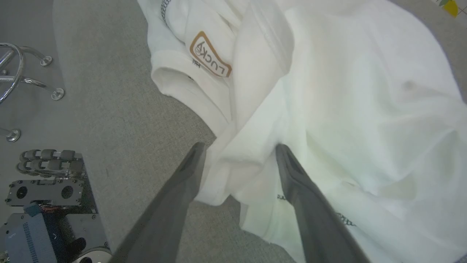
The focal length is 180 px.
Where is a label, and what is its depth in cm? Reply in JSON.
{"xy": [210, 55], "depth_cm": 16.6}
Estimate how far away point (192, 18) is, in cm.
16.4
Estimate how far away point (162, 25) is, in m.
0.178
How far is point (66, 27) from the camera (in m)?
0.197
